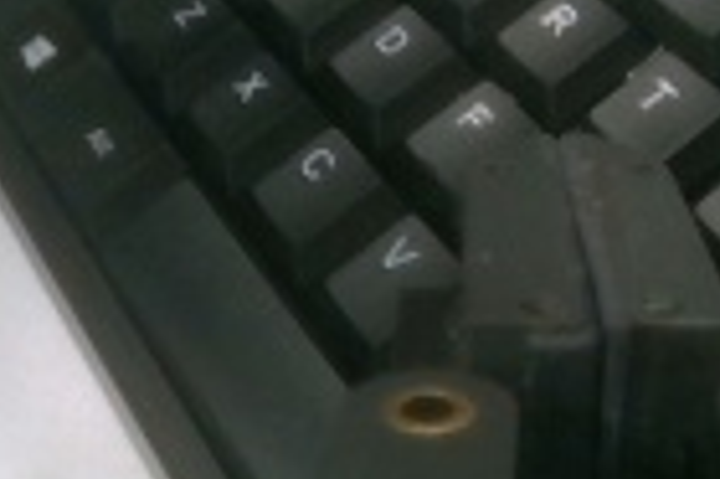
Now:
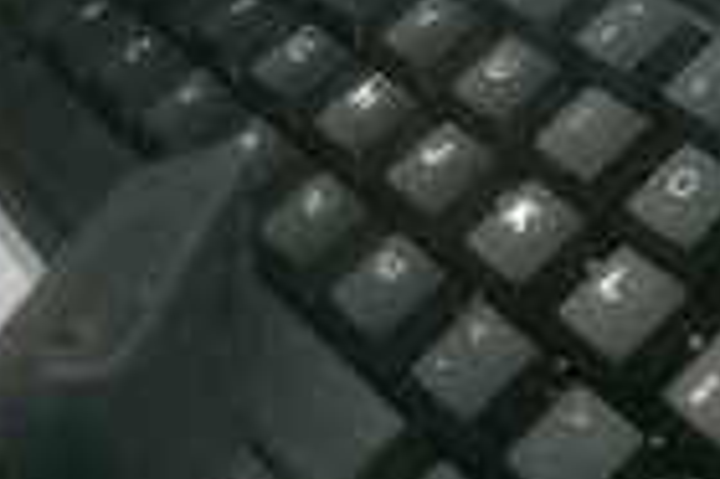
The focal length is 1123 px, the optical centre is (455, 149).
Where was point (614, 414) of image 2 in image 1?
out of view
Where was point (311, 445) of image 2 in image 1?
out of view
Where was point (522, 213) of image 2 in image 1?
out of view
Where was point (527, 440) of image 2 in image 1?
out of view
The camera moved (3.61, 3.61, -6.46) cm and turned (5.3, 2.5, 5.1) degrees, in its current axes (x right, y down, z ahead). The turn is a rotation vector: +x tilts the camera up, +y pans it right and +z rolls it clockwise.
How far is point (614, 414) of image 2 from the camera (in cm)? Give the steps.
Same point in image 1: out of view, so can't triangulate
Depth ≈ 14.3 cm
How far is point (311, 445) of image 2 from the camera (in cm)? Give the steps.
Same point in image 1: out of view, so can't triangulate
Depth ≈ 15.2 cm
